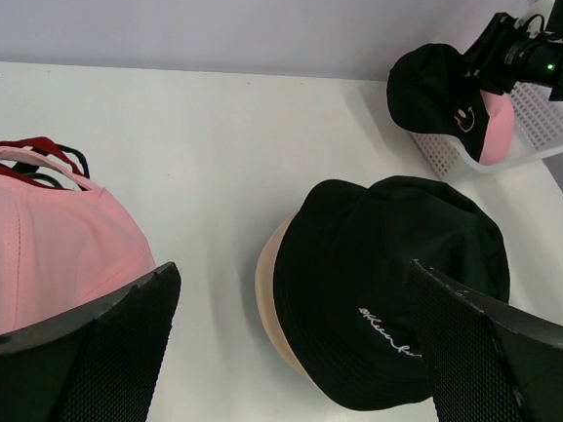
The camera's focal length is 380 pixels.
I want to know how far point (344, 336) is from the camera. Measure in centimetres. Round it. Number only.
35
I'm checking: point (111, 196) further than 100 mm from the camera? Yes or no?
Yes.
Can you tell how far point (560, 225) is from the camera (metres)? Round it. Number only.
0.72
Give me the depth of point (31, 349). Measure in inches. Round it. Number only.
3
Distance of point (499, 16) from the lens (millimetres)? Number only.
549
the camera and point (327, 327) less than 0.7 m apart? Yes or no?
Yes.
